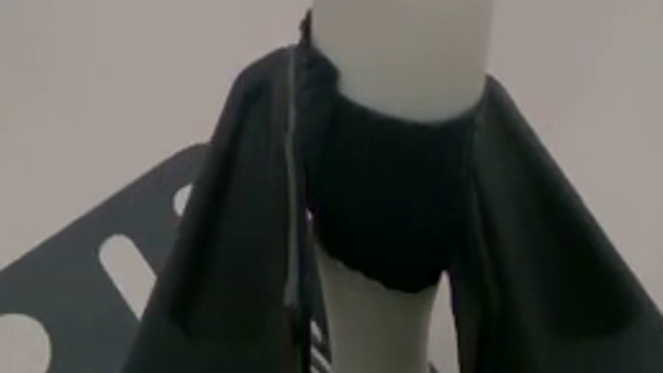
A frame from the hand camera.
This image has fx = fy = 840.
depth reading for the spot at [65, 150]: 0.502 metres
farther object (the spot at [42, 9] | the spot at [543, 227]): the spot at [42, 9]
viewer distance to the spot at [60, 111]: 0.521 metres
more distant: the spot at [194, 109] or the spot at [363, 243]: the spot at [194, 109]
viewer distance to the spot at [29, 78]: 0.541 metres
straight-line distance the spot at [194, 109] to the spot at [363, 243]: 0.425 metres
